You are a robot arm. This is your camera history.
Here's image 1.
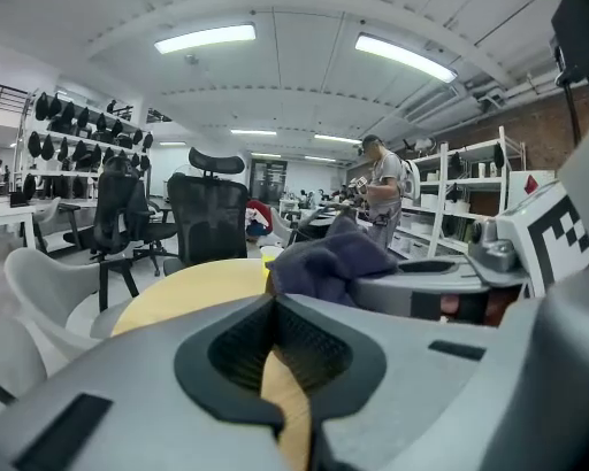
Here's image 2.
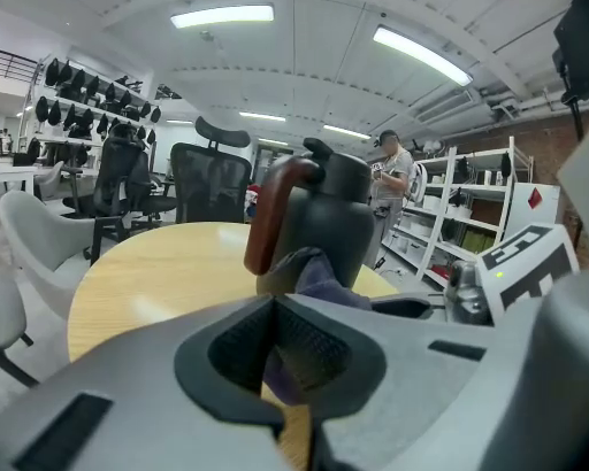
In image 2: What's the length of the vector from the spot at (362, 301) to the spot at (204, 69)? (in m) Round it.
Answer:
4.3
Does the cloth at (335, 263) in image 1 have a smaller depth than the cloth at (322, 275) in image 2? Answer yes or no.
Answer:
yes
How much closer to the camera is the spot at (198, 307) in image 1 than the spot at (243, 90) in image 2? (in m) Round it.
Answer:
2.7
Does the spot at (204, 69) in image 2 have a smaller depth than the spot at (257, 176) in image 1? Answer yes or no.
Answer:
yes
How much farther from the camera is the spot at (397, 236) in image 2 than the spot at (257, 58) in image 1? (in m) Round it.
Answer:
1.5
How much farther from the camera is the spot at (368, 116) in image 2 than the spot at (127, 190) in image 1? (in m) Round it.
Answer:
2.3
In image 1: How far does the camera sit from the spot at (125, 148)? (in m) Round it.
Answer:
1.7
